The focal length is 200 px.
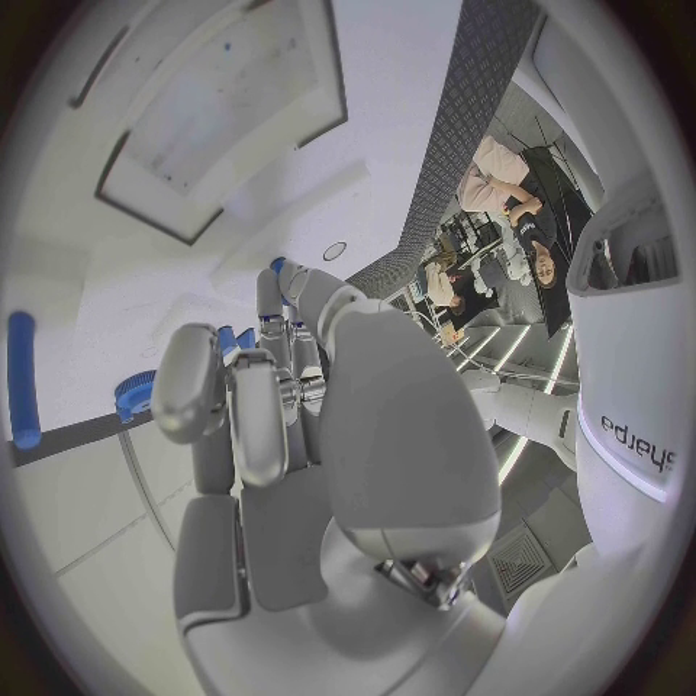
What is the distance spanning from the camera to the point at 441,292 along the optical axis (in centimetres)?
185.0

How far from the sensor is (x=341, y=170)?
0.291 feet

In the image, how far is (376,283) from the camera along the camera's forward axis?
375 millimetres

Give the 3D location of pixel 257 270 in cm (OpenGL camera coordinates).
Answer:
(-5.8, 4.2, -12.3)

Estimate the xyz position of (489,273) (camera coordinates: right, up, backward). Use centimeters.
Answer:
(186.2, 74.2, -198.0)

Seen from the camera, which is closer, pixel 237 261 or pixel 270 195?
pixel 270 195

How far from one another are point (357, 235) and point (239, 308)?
0.113m

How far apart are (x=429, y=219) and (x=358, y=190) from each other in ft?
0.510

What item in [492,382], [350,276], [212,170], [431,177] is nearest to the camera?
[212,170]

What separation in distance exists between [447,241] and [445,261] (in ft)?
0.673

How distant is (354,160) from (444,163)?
0.096 metres

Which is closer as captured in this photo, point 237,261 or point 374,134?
point 374,134

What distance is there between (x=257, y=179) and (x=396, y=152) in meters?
0.084

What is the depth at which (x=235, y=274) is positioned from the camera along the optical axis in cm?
11.4

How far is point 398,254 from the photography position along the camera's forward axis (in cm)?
28.0

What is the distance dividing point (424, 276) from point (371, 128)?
2.127m

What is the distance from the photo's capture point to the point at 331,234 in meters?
0.136

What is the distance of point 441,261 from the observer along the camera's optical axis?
1.875 metres

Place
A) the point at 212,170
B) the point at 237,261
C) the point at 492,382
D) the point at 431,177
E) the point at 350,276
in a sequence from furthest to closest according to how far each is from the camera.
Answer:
the point at 492,382
the point at 350,276
the point at 431,177
the point at 237,261
the point at 212,170

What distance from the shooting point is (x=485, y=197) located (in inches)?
39.00

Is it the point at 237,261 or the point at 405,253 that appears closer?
the point at 237,261

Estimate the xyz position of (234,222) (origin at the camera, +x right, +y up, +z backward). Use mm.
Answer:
(-52, 48, -79)

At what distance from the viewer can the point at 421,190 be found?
14.9 centimetres
